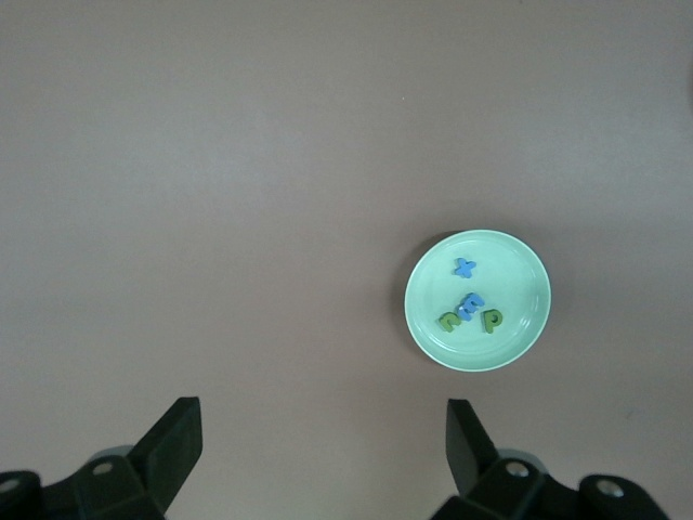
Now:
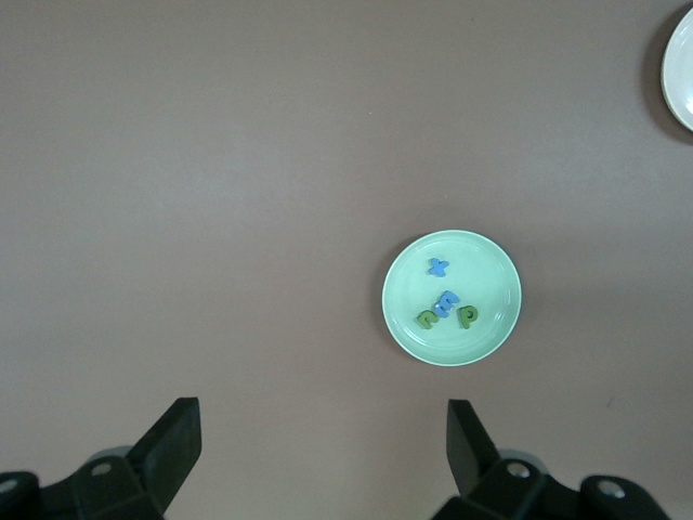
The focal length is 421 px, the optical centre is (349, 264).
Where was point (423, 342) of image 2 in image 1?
[444, 346]
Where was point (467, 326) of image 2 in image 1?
[490, 331]
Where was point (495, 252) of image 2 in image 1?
[526, 255]
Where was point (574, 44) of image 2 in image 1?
[627, 35]
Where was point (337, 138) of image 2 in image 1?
[365, 123]
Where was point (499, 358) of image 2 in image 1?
[521, 364]
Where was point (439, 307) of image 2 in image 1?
[462, 309]
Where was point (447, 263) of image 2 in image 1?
[474, 264]
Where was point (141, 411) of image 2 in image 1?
[139, 404]
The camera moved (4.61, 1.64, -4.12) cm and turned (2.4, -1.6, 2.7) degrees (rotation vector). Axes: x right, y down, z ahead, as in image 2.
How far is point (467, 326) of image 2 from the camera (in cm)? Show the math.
In image 1: (490, 331)
Lens distortion: small
Corrected for the turn = (490, 331) rotated by (-2.4, 1.6, -2.7) degrees = (508, 343)
Parallax in x = 508 - 467 = 41 px
Pixels from centre = 508 - 349 = 159 px
Depth = (focal length * move right - pixels from centre * move ahead) / parallax = (421 * 4.61 - 159 * (-4.12)) / 41 = (1940.81 - (-655.08)) / 41 = 2595.89 / 41 = 63.3 cm
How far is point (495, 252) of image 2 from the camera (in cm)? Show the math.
In image 1: (526, 255)
Lens distortion: small
Corrected for the turn = (526, 255) rotated by (-2.4, 1.6, -2.7) degrees = (540, 264)
Parallax in x = 540 - 495 = 45 px
Pixels from centre = 540 - 349 = 191 px
Depth = (focal length * move right - pixels from centre * move ahead) / parallax = (421 * 4.61 - 191 * (-4.12)) / 45 = (1940.81 - (-786.92)) / 45 = 2727.73 / 45 = 60.6 cm
